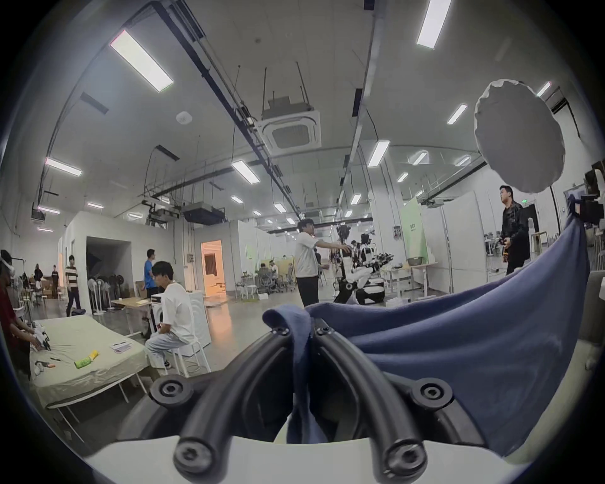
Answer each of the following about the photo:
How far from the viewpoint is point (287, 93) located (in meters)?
3.566

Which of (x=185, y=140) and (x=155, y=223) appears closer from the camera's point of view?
(x=185, y=140)

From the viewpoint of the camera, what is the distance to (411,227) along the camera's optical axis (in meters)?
3.686

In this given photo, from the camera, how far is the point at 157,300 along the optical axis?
183.9cm

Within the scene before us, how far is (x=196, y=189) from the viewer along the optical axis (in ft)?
22.639

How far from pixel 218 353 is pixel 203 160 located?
256.51 inches

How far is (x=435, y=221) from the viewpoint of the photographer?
305.3 centimetres

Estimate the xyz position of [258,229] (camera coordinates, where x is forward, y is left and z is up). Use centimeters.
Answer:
(798.1, 201.9, 59.0)

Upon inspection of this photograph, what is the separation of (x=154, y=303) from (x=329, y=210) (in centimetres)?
787.5

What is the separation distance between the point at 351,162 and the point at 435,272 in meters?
4.478

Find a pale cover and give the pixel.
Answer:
[76,353]

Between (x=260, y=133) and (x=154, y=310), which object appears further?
(x=260, y=133)

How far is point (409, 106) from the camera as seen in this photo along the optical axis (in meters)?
3.820

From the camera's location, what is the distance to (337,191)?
856.2 cm

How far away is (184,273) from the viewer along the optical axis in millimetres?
6305

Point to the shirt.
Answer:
(458, 343)

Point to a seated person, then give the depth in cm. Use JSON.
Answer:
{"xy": [173, 307], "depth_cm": 125.2}

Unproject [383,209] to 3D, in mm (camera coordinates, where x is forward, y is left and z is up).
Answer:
(5831, -2855, 1167)

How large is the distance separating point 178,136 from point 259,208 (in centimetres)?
478.0

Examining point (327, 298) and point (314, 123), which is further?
point (327, 298)
